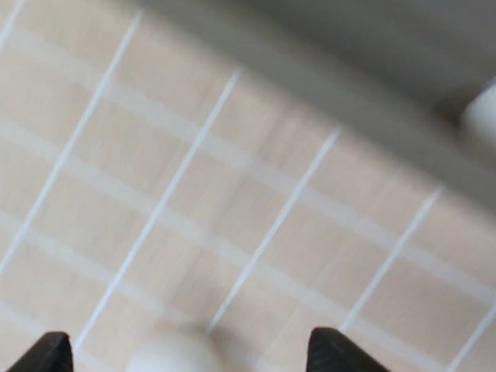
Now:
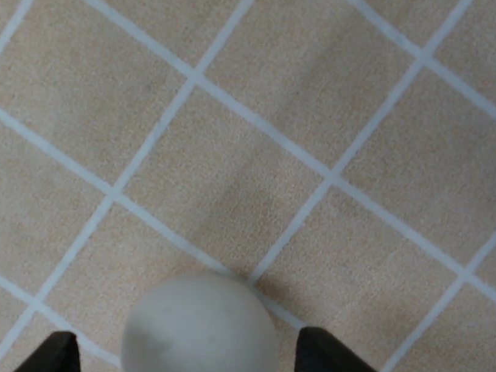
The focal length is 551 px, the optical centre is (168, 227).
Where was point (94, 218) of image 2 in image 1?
[106, 296]
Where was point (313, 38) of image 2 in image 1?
[230, 179]
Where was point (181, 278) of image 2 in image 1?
[160, 332]
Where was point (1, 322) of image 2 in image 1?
out of view
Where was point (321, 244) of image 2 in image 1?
[250, 305]
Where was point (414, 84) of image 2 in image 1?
[298, 202]
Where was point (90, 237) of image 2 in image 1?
[104, 308]
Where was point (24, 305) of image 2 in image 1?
hidden
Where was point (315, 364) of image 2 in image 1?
on the gripper
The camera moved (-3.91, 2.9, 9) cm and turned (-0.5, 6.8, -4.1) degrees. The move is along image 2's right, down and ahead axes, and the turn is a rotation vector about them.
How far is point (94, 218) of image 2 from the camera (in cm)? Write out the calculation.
In image 1: (106, 296)
Lens distortion: small
With the camera's turn undone = (106, 296) rotated by (0.5, -6.8, 4.1) degrees = (34, 285)
Shift in y = 285 - 218 = 67 px
Pixels from centre = 285 - 227 = 58 px
Depth = (focal length * move down - pixels from centre * move ahead) / shift = (551 * 2.9 - 58 * 9) / 67 = (1597.9 - 522) / 67 = 1075.9 / 67 = 16.1 cm
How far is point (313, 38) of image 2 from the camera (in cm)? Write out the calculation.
In image 1: (230, 179)
Lens distortion: small
With the camera's turn undone = (230, 179) rotated by (0.5, -6.8, 4.1) degrees = (168, 177)
Shift in x = 168 - 313 = -145 px
Pixels from centre = 168 - 168 = 0 px
Depth = (focal length * move right - pixels from centre * move ahead) / shift = (551 * (-3.91) - 0 * 9) / (-145) = (-2154.41 - 0) / (-145) = -2154.41 / (-145) = 14.9 cm
